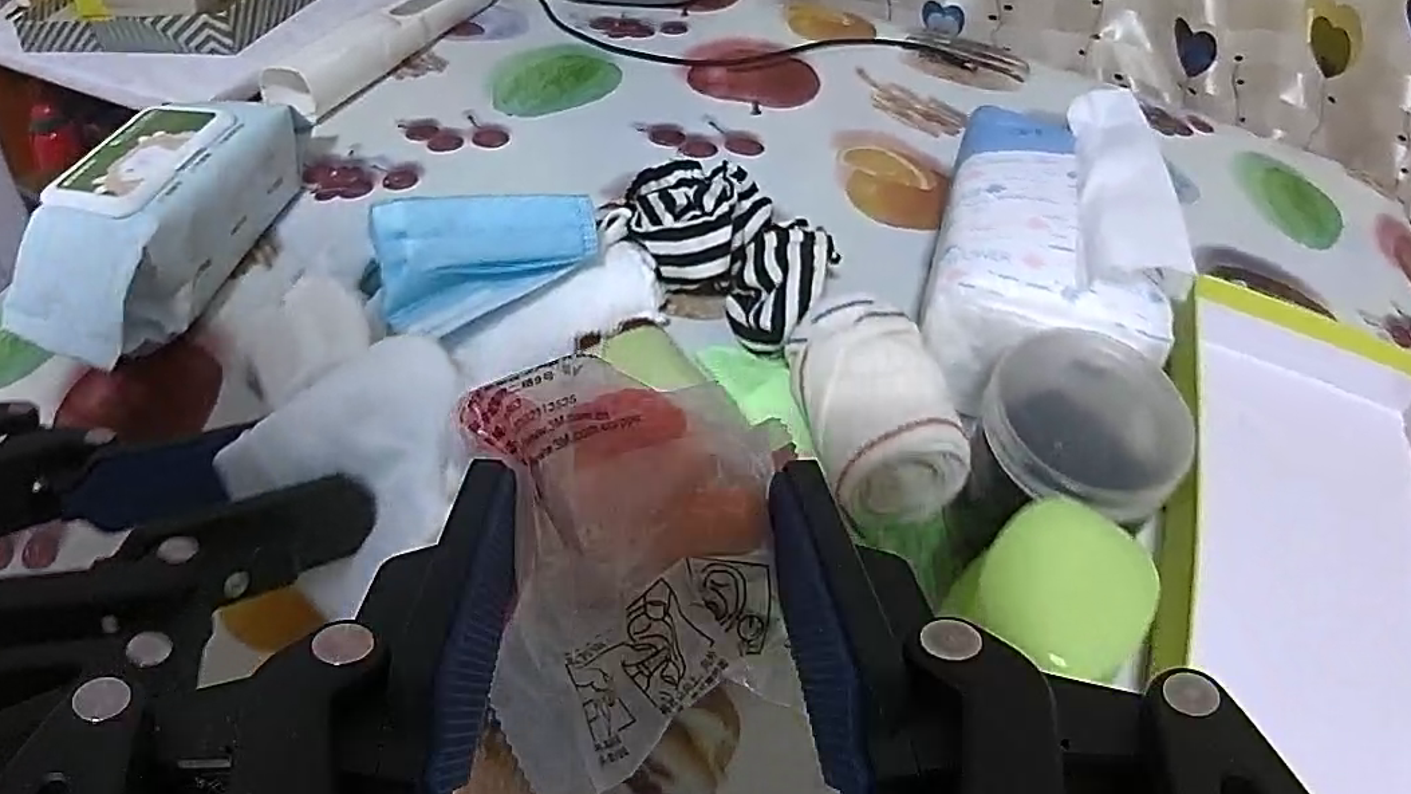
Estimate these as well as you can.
Let's figure out how wide the white cloth located at (875, 397) is. (Unit: cm) Number only. 4.3
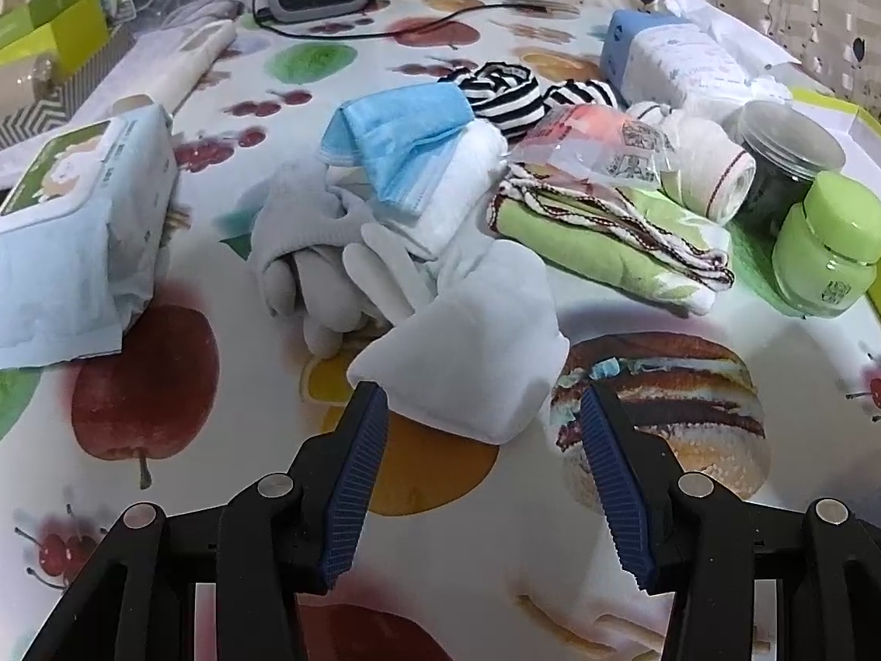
Let's figure out how wide the white towel located at (471, 366) is. (Unit: cm) Number only. 6.2
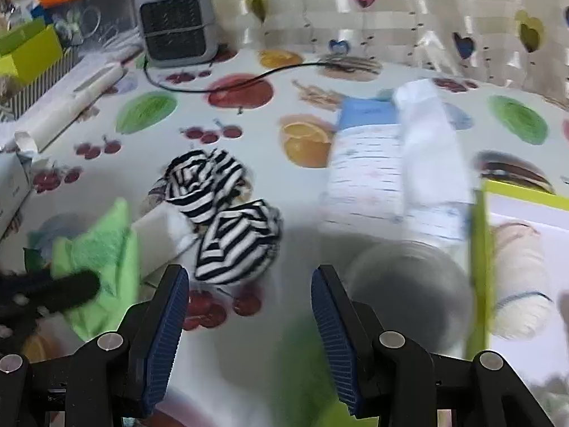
Let's figure out how wide the black-and-white striped cloth located at (238, 247) is. (Unit: cm) Number only. 5.0
